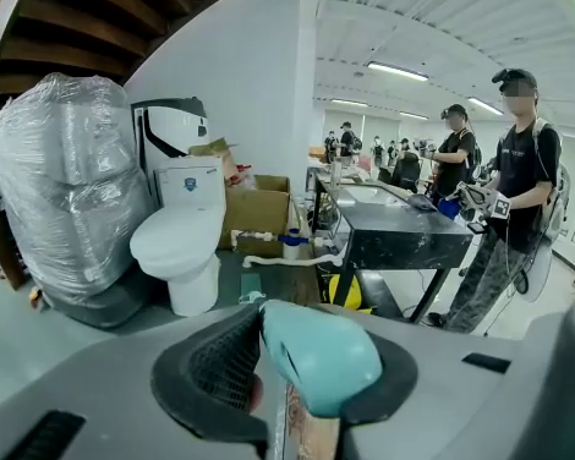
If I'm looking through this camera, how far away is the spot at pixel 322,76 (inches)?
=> 174.6 inches
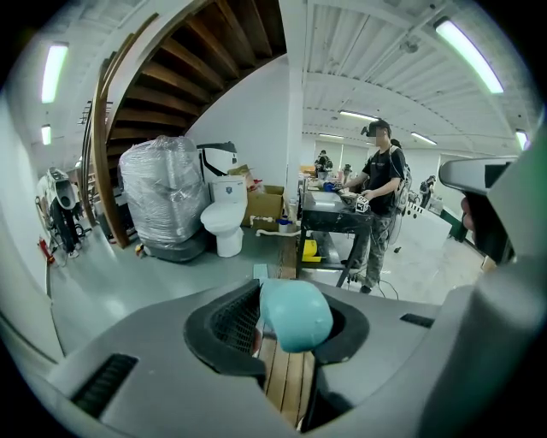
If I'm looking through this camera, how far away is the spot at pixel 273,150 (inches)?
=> 85.6 inches
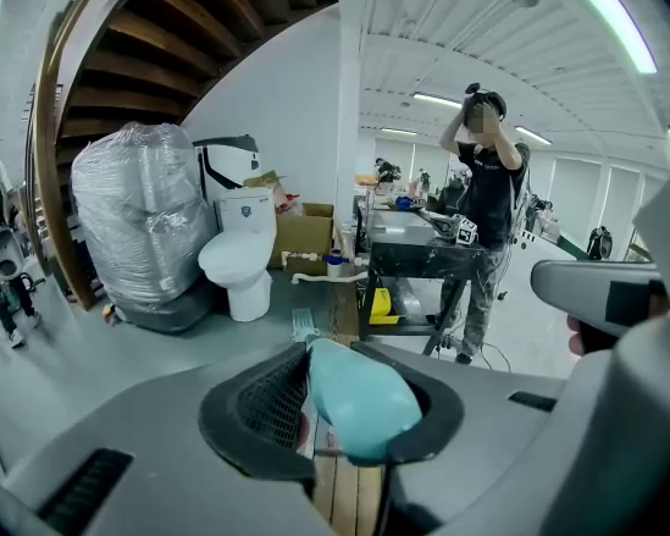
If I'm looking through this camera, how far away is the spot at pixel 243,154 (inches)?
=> 56.7 inches
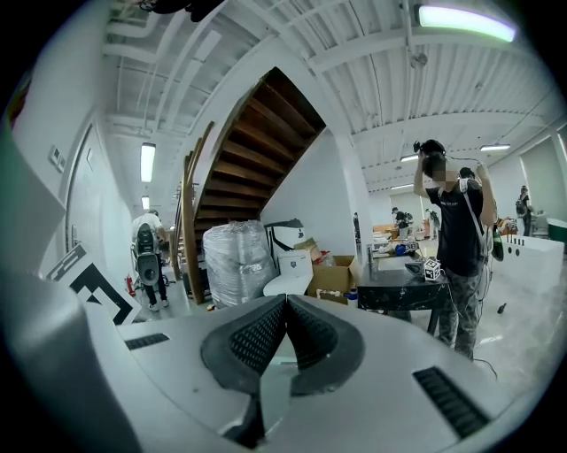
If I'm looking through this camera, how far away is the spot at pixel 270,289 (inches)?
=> 54.4 inches
